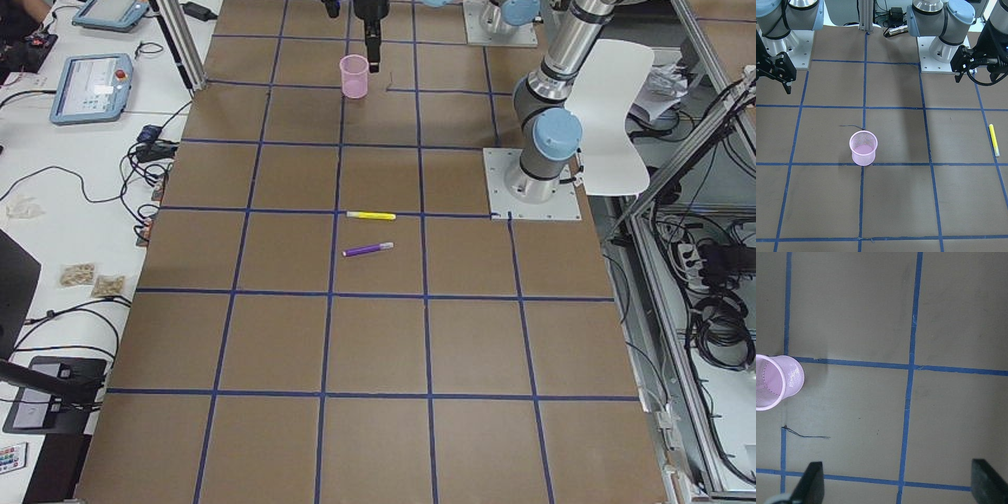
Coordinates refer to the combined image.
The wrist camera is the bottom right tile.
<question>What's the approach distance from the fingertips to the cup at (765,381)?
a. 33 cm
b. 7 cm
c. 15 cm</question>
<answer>a</answer>
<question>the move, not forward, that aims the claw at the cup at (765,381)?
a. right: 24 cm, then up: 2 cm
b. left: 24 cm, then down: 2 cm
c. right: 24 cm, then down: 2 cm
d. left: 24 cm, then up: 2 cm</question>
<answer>d</answer>
